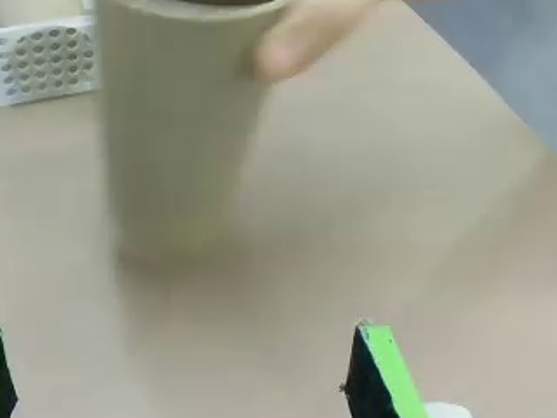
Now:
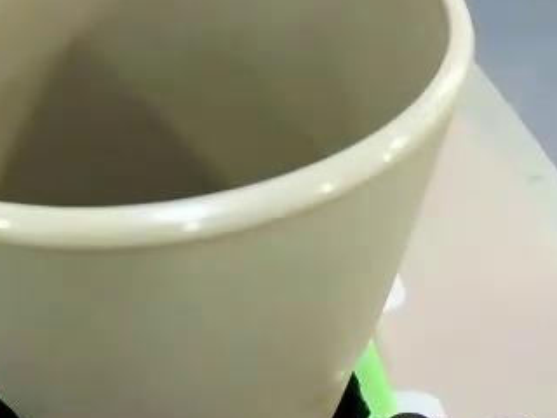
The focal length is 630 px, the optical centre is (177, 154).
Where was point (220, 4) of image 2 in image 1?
out of view
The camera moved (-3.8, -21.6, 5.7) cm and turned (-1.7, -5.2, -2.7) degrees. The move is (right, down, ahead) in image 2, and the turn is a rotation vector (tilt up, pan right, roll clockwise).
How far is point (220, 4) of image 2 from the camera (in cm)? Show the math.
In image 1: out of view, so can't triangulate
Depth by eye ≈ 11.7 cm
